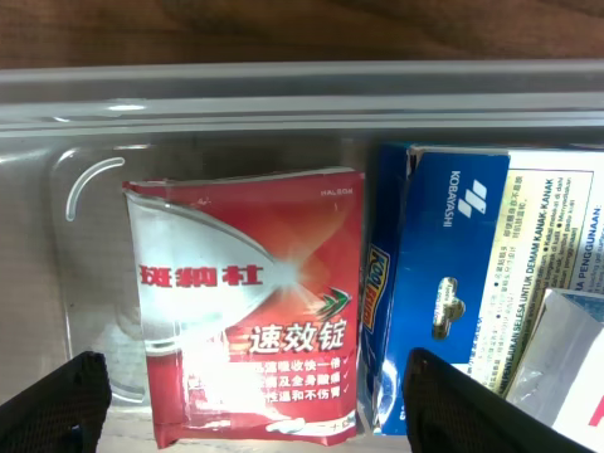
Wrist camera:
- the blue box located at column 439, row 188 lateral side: right
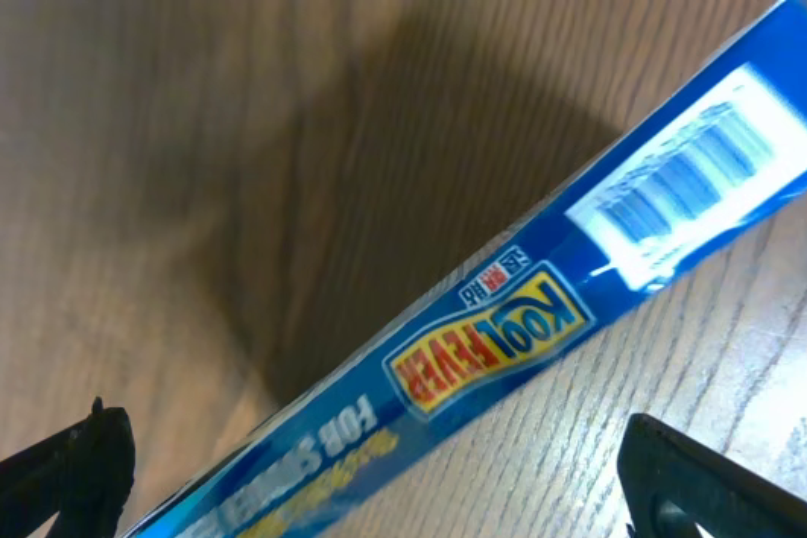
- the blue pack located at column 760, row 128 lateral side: right
